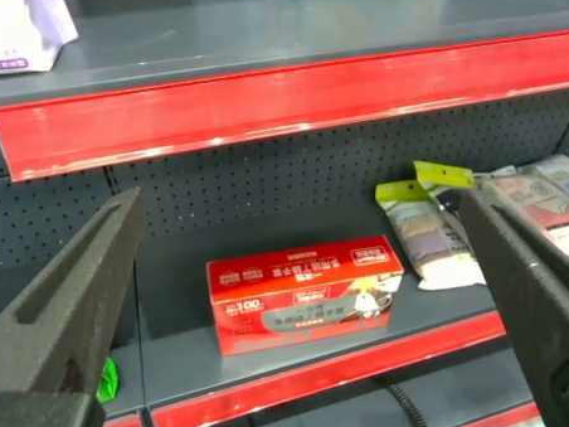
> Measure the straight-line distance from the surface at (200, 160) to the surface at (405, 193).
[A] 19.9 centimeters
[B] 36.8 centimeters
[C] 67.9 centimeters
B
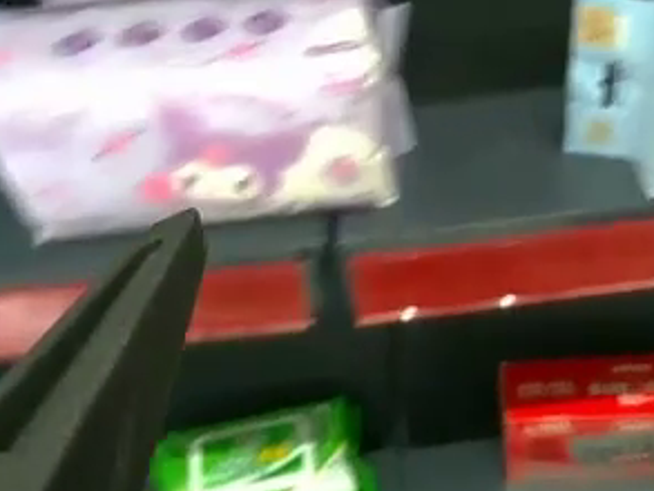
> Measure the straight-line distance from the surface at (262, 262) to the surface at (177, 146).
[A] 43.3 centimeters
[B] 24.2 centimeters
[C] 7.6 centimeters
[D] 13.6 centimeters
C
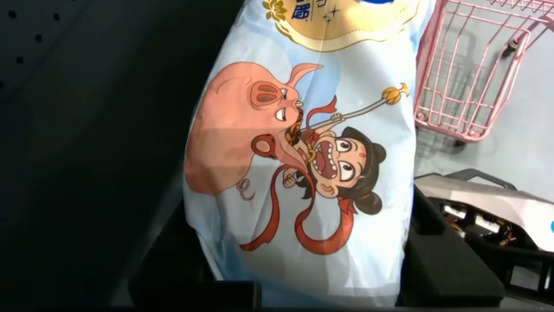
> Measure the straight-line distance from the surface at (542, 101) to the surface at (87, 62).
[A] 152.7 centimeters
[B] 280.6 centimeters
A
